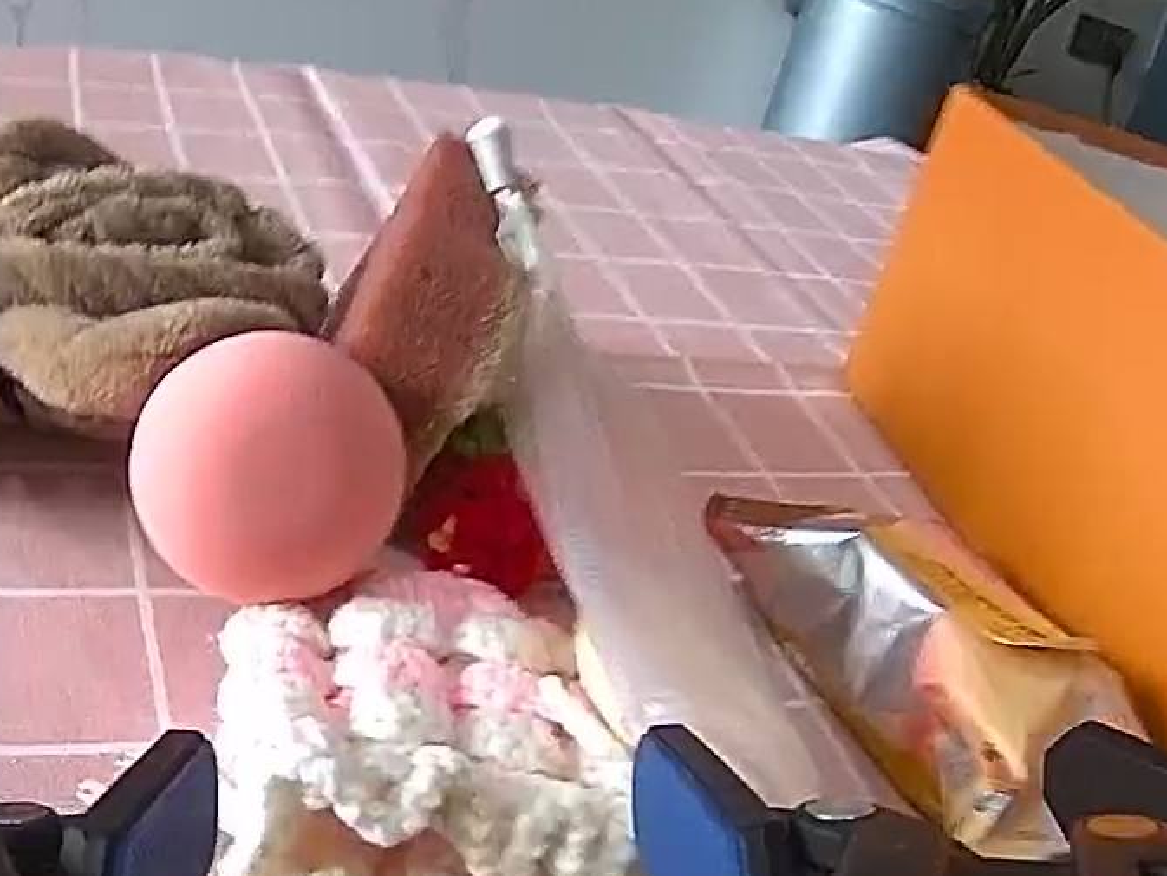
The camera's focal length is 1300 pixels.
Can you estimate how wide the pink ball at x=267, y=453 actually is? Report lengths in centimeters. 5.4 cm
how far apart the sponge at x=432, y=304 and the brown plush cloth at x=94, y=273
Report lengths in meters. 0.077 m
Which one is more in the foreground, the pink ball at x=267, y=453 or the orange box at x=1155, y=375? the pink ball
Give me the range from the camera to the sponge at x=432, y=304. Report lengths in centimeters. 27.1 cm
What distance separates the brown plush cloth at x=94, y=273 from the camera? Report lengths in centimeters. 28.3 cm
